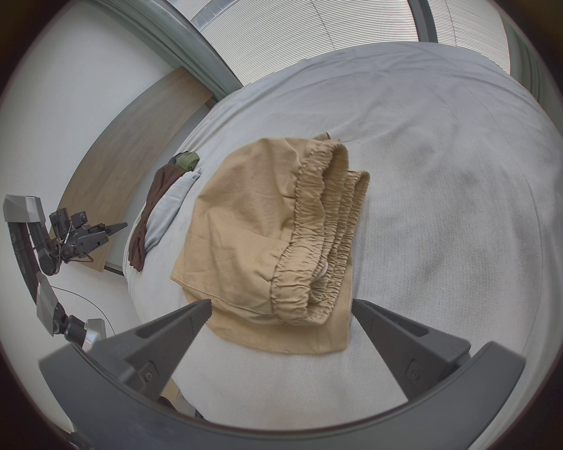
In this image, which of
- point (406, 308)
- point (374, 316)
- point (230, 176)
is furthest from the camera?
point (230, 176)

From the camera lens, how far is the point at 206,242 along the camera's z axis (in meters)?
0.170

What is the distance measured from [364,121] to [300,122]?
12.7 cm

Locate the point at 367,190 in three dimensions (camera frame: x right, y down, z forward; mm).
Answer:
(90, -36, 143)

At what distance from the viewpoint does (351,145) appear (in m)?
0.177

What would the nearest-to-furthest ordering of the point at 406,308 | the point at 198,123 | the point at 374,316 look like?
the point at 374,316 → the point at 406,308 → the point at 198,123

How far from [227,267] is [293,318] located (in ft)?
0.223

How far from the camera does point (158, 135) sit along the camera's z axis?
0.724 metres

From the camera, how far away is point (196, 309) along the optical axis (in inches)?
2.80

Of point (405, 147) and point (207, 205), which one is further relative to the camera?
point (207, 205)

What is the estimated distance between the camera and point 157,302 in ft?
0.846

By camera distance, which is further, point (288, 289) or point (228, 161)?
point (228, 161)

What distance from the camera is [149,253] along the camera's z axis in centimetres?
38.3

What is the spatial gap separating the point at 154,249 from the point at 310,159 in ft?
1.617

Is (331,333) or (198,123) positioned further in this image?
(198,123)

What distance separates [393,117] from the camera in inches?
6.24

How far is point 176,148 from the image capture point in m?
0.847

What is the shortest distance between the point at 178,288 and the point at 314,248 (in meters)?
0.268

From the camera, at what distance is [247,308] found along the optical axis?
0.351 feet

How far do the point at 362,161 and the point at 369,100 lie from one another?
0.533 feet

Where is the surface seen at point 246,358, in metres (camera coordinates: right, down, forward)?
(-0.038, 0.144, 0.130)

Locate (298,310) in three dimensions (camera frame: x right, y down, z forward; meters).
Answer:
(0.011, 0.055, 0.090)

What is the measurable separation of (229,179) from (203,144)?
508 mm
